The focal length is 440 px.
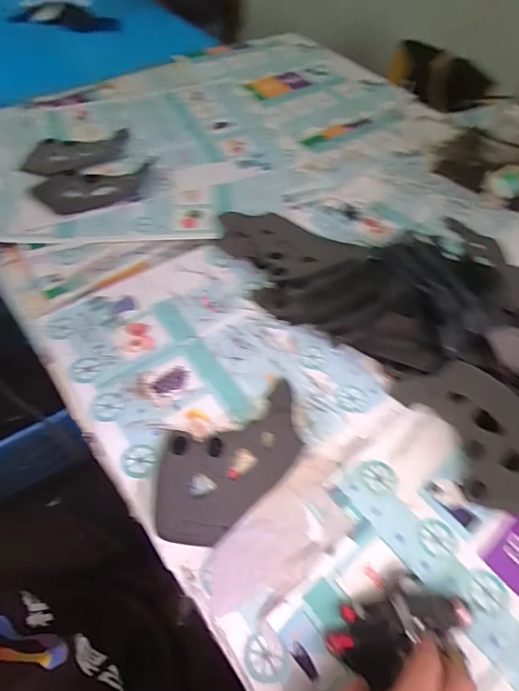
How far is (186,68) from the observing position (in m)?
1.063

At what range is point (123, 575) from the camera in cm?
63.8

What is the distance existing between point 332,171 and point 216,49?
0.573 meters

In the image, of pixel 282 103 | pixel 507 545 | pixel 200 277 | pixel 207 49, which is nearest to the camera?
pixel 507 545

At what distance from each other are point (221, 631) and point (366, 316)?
0.390 metres

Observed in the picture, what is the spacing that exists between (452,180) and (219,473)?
2.411 feet

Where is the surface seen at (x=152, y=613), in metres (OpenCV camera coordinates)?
(-0.148, 0.371, 0.604)

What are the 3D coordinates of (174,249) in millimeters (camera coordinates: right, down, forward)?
(-140, -159, 721)

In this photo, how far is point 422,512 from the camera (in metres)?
0.488

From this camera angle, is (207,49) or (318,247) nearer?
(318,247)

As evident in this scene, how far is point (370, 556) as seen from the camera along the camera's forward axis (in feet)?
1.488

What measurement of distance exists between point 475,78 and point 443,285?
1.072 m

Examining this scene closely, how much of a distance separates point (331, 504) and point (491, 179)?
0.702 m

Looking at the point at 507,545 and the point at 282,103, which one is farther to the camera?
the point at 282,103

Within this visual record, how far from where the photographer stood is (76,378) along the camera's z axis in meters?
0.568

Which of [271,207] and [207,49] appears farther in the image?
[207,49]

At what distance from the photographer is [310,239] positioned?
0.707 meters

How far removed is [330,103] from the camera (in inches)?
40.49

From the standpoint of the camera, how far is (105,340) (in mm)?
609

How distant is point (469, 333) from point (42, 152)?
0.824 m

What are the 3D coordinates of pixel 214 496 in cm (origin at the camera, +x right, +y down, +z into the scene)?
(-5.0, 16.7, 48.4)

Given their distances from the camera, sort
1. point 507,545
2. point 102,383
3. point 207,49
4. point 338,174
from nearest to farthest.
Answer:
1. point 507,545
2. point 102,383
3. point 338,174
4. point 207,49

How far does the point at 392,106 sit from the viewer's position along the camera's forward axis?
1.033 meters
